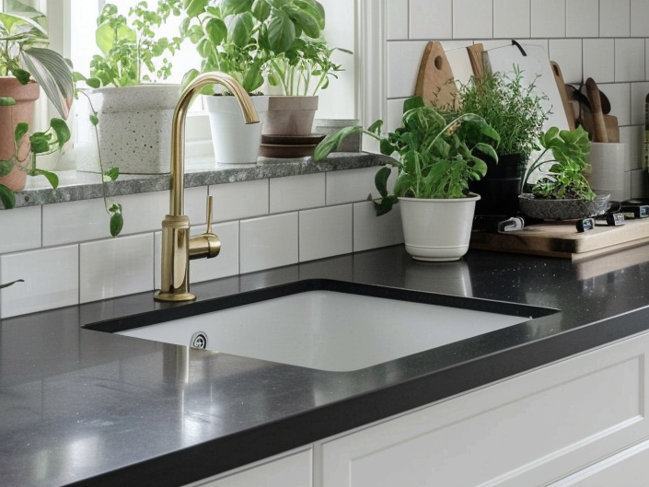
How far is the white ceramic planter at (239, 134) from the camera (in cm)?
215.4
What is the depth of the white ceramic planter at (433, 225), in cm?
219.5
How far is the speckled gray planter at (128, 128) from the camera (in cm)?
195.0
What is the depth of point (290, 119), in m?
2.260
